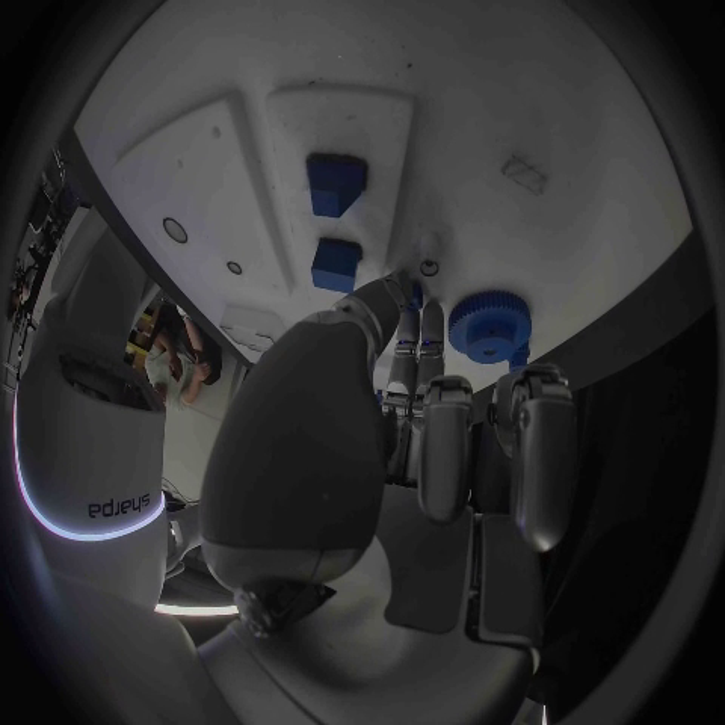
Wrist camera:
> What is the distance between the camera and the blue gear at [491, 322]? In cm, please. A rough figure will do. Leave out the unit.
11
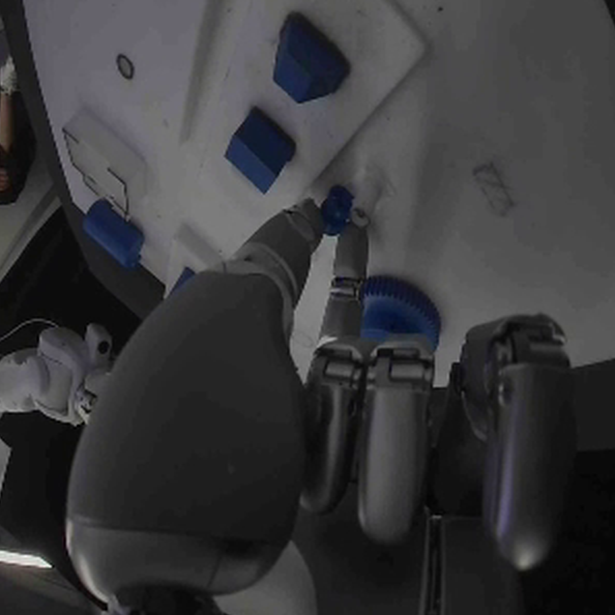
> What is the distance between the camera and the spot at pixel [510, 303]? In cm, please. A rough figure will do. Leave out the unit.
12
